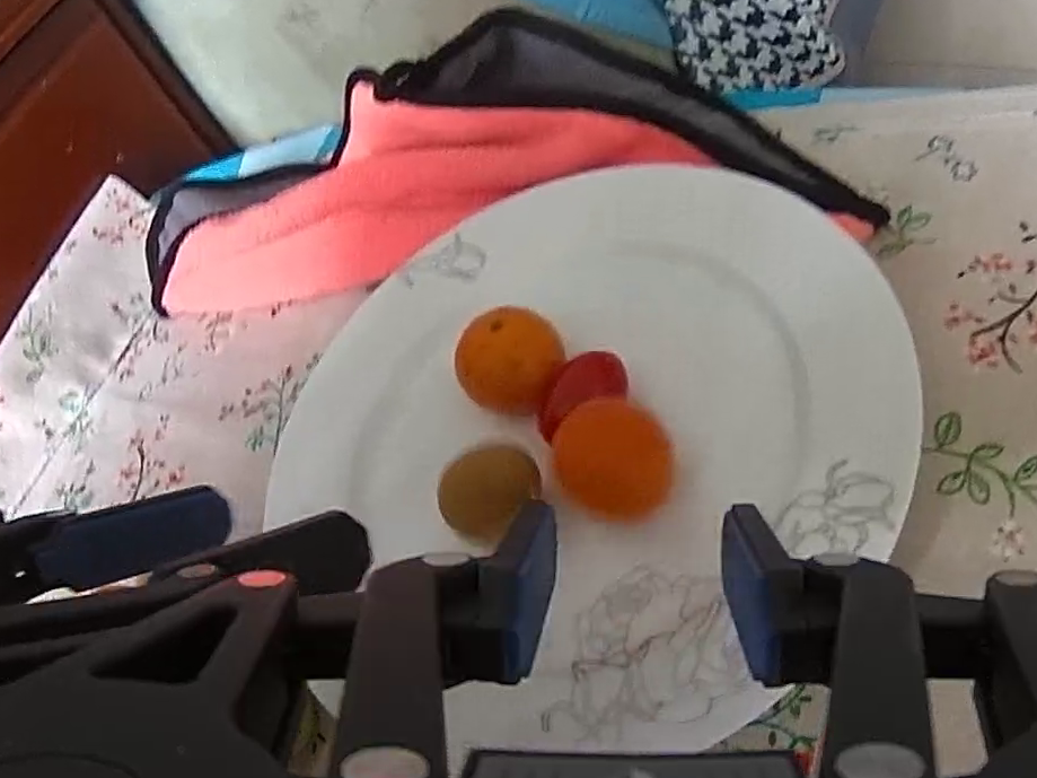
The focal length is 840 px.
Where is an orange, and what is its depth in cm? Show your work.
Location: (507, 357)
Edges: (482, 404), (532, 311)
Apparent size = √((532 − 482)² + (404 − 311)²) = 106 px
Real size ≈ 3.1 cm
Depth = focal length × real size / apparent size = 840 × 3.1 / 106 = 24.6 cm
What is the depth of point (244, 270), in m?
0.344
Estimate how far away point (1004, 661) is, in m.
0.074
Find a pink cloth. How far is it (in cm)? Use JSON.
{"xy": [413, 168], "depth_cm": 31.9}
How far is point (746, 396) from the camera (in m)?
0.231
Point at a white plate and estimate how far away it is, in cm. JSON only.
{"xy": [757, 332], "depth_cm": 24.2}
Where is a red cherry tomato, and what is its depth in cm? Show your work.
Location: (595, 373)
Edges: (540, 411), (622, 364)
Apparent size = √((622 − 540)² + (411 − 364)²) = 95 px
Real size ≈ 2.7 cm
Depth = focal length × real size / apparent size = 840 × 2.7 / 95 = 23.9 cm
